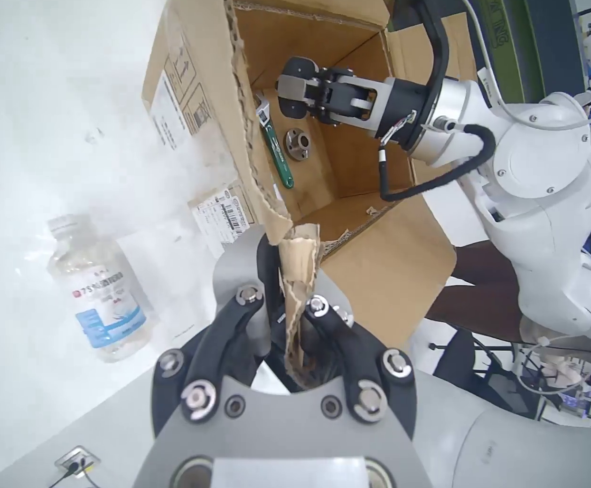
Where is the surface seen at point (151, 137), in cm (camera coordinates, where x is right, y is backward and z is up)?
(-20.3, -30.3, 15.0)

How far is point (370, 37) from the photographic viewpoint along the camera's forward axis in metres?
0.306

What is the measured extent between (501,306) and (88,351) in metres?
1.088

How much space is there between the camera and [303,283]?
97 millimetres

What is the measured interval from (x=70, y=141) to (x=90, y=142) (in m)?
0.022

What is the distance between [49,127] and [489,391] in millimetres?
2299

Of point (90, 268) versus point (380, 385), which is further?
point (90, 268)

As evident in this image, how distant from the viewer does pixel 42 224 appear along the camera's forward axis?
0.800 ft

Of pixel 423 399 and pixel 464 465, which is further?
pixel 423 399

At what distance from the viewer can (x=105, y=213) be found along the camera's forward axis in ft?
0.919

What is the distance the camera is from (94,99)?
0.264 meters

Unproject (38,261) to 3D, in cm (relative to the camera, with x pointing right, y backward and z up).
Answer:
(-31.6, -24.4, -2.1)

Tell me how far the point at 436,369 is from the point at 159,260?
63.76 inches

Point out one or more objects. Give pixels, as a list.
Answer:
- clear bottle [101, 302]

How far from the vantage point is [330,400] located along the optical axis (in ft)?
0.198

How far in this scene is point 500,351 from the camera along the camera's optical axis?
5.377ft

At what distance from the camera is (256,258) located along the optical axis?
0.100 metres
